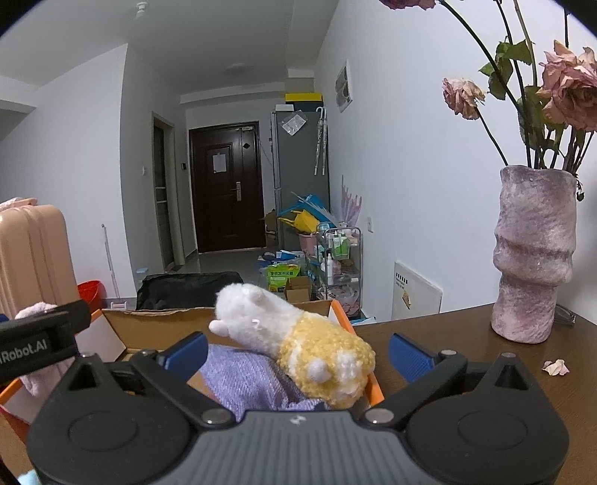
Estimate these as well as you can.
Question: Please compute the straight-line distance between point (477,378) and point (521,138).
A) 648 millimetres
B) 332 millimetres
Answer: A) 648 millimetres

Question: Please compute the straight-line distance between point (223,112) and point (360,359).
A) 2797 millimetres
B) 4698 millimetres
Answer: B) 4698 millimetres

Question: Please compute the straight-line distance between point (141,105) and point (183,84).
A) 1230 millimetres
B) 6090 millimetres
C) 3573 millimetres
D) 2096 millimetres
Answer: A) 1230 millimetres

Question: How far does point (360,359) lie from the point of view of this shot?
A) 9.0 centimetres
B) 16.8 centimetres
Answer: B) 16.8 centimetres

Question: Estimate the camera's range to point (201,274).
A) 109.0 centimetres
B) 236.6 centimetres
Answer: A) 109.0 centimetres

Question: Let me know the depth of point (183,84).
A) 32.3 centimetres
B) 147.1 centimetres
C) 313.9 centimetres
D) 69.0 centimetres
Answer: C) 313.9 centimetres

